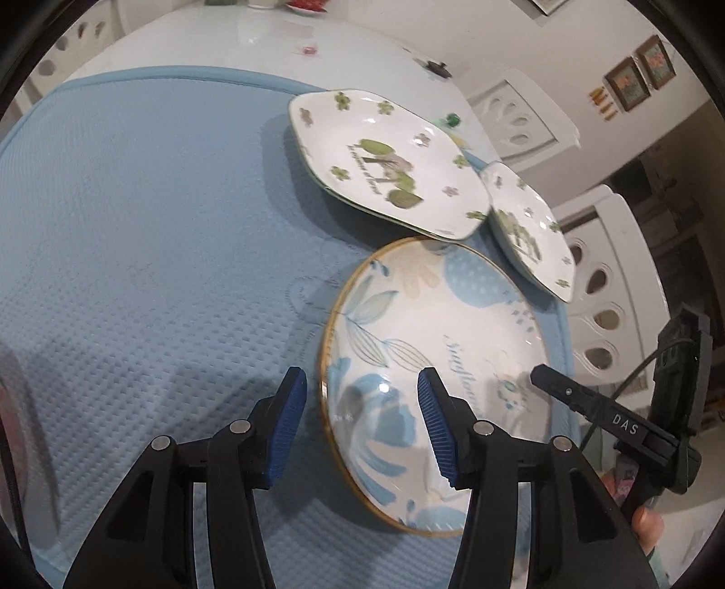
Range to pixel (464, 293) (metres)? Just the number.
0.207

Of pixel (263, 203) and pixel (187, 272), is the latter farther from the camera? (Y/N)
N

Check if pixel (192, 328) is closer to camera than pixel (481, 386). (Y/N)
Y

Pixel (481, 386) and pixel (464, 293): distance (metres)? Just the number.
0.073

In this picture, how far from the camera is pixel (324, 464) (metres)? Just the number.
0.133

